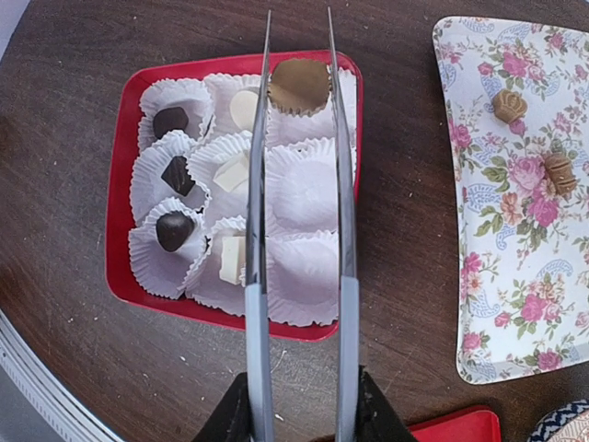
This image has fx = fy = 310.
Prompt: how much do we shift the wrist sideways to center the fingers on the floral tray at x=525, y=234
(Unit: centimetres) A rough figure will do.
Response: 17 cm to the right.

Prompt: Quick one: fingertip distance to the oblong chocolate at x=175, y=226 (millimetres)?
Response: Distance is 186 mm.

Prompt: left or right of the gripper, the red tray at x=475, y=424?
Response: Right for the red tray at x=475, y=424.

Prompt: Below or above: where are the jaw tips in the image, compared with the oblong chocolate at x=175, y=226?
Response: In the image, the jaw tips are below the oblong chocolate at x=175, y=226.

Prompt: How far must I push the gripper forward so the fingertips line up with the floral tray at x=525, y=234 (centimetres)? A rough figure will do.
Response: 12 cm or so.

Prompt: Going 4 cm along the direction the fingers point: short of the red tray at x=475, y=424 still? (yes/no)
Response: yes

